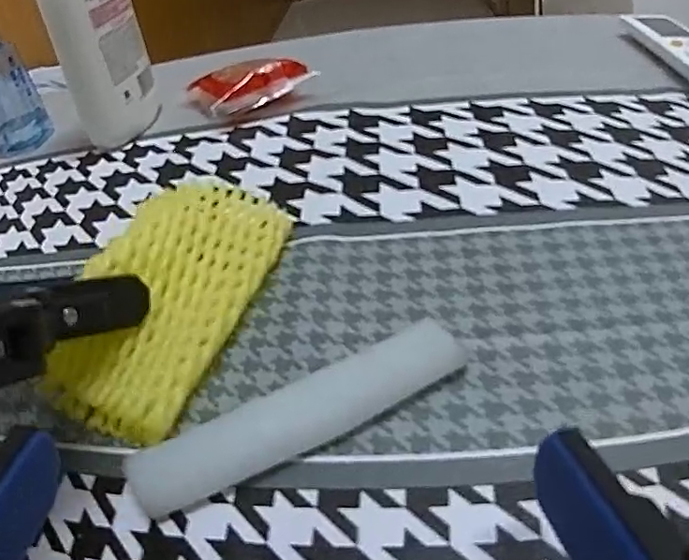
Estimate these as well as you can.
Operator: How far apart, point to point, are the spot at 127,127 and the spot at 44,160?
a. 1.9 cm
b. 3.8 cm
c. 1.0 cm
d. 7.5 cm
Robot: d.
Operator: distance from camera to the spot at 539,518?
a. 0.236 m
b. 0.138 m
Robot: b.
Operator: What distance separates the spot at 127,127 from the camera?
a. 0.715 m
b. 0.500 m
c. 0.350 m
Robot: c.
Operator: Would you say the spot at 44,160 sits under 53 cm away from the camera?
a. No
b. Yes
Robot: b.
